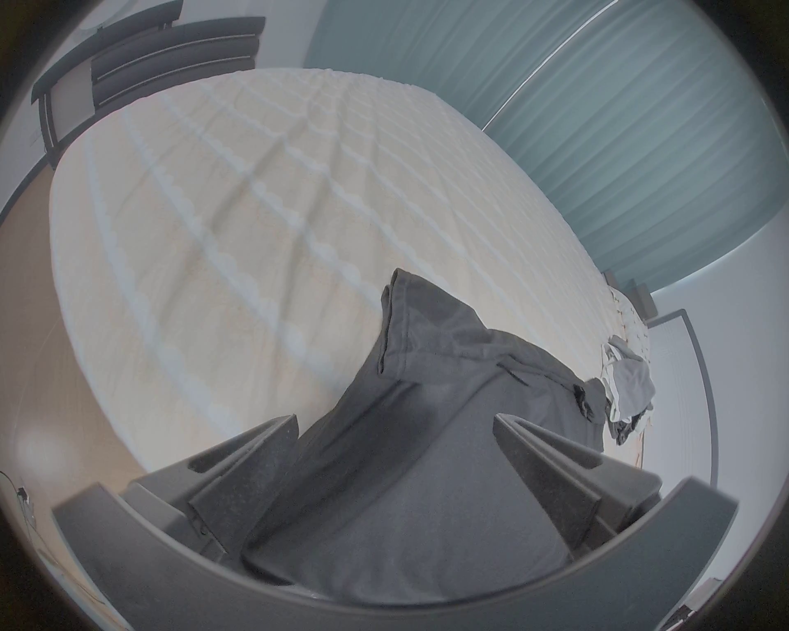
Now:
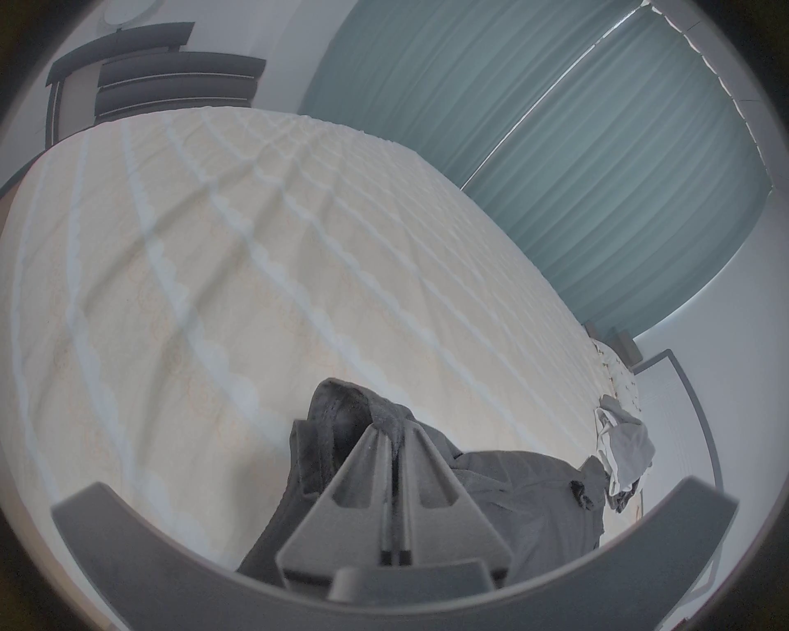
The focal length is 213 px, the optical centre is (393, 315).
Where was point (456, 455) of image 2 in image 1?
[483, 328]
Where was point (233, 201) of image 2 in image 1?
[305, 150]
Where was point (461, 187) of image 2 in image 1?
[482, 128]
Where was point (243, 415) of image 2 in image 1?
[351, 284]
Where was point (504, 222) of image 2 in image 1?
[527, 164]
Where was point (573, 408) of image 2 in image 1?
[580, 334]
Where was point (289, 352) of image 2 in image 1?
[373, 249]
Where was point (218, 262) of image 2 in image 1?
[312, 193]
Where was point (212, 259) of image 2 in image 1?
[307, 192]
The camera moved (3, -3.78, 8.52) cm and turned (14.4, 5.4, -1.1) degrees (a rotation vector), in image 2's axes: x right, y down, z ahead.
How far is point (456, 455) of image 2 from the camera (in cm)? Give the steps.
In image 1: (483, 328)
Lens distortion: too large to triangulate
Depth by eye ≈ 15.3 cm
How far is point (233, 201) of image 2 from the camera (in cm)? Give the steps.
In image 1: (305, 150)
Lens distortion: too large to triangulate
Depth by eye ≈ 16.8 cm
